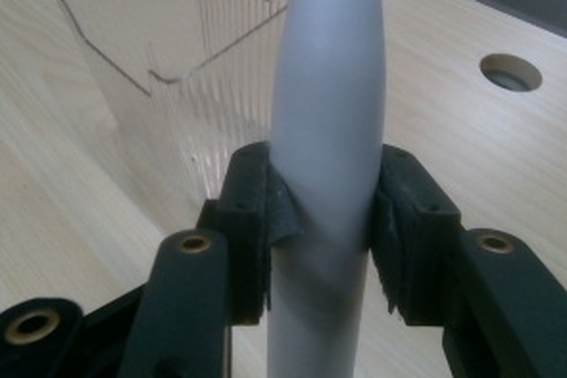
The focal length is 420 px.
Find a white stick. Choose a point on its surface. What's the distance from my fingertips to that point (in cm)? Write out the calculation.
Where the fingertips would meet: at (312, 171), depth ≈ 11.2 cm
White stick: at (329, 79), depth ≈ 7.9 cm
Forward = object depth - fingertip depth = 7.9 - 11.2 = -3.3 cm
Right of the fingertips ≈ 0.1 cm
Down from the fingertips ≈ -1.9 cm
Distance = √(forward² + right² + down²) = √((-3.3)² + 0.1² + (-1.9)²) = 3.8 cm
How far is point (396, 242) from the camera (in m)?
0.080
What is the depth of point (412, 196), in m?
0.078
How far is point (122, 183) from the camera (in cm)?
26.8
